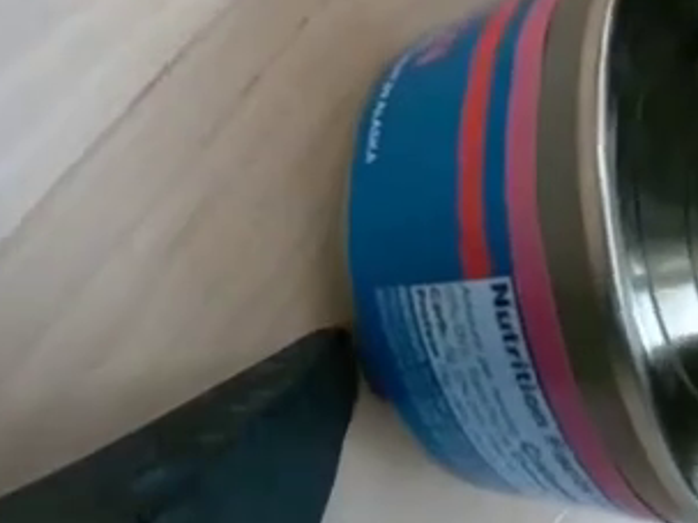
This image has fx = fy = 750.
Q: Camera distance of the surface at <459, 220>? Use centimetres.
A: about 9.1 centimetres
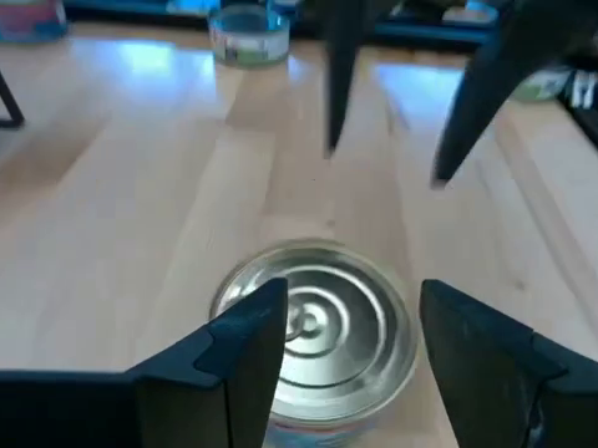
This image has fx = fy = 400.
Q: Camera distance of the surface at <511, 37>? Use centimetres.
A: about 15.0 centimetres
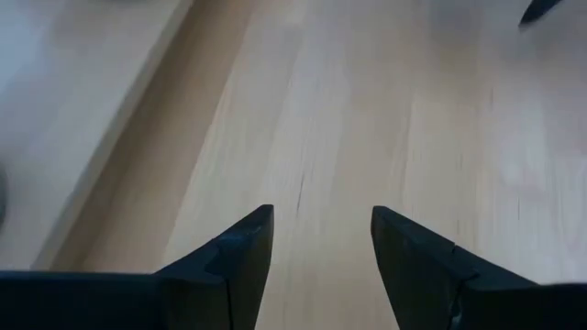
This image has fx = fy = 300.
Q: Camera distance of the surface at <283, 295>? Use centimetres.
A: about 16.4 centimetres
